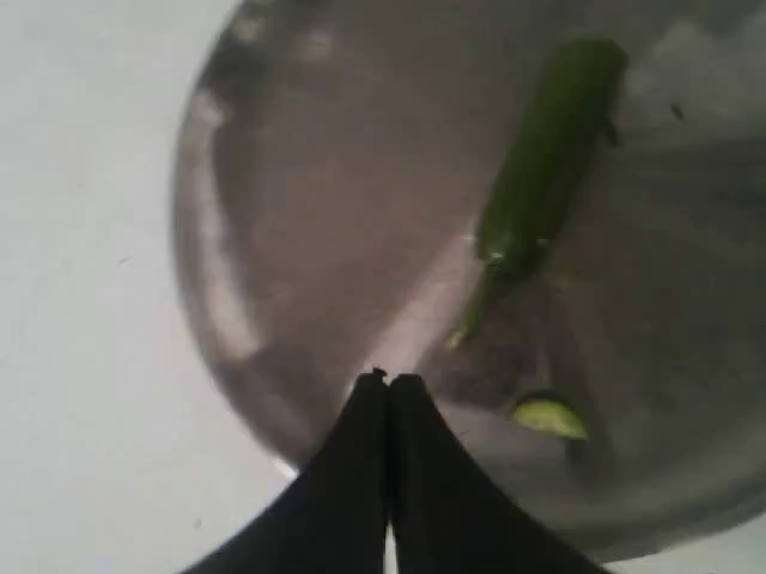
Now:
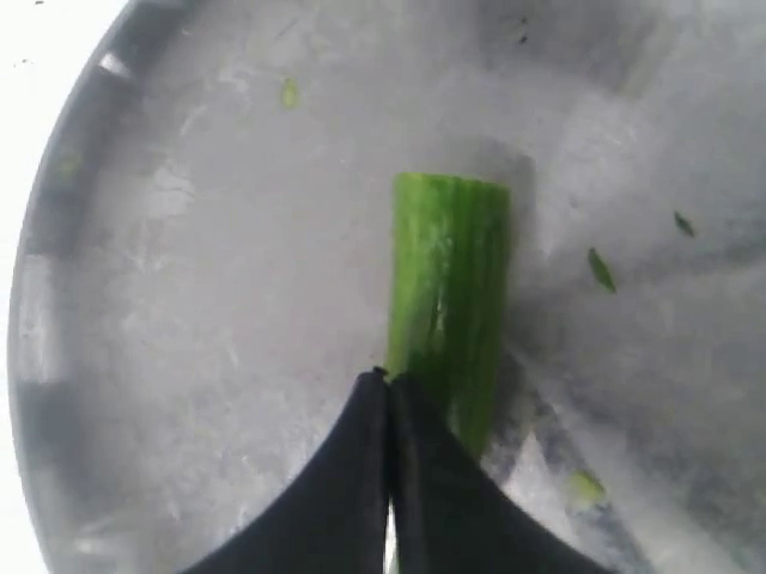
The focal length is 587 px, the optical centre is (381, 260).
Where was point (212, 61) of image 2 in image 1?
out of view
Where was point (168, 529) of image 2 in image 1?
[260, 265]
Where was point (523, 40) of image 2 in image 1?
out of view
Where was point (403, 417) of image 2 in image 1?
on the gripper
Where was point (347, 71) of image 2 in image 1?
out of view
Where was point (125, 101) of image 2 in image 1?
out of view
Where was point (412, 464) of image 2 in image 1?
on the gripper
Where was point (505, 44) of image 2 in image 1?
out of view
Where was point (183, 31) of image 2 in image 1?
out of view
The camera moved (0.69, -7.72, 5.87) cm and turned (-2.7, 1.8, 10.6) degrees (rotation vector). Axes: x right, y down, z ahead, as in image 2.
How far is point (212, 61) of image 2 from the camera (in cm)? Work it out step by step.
Match in image 1: out of view, so can't triangulate
Depth by eye ~ 17.7 cm
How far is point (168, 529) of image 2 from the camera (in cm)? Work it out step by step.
Match in image 1: (260, 265)
Lens distortion: small
Without the rotation = (260, 265) rotated by (2.7, -1.8, -10.6) degrees = (241, 261)
Parallax in y = 261 - 529 = -268 px
Pixels from centre = 261 - 260 = 1 px
Depth = (focal length * move down - pixels from centre * move ahead) / parallax = (587 * (-7.72) - 1 * 5.87) / (-268) = (-4531.64 - 5.87) / (-268) = -4537.51 / (-268) = 16.9 cm
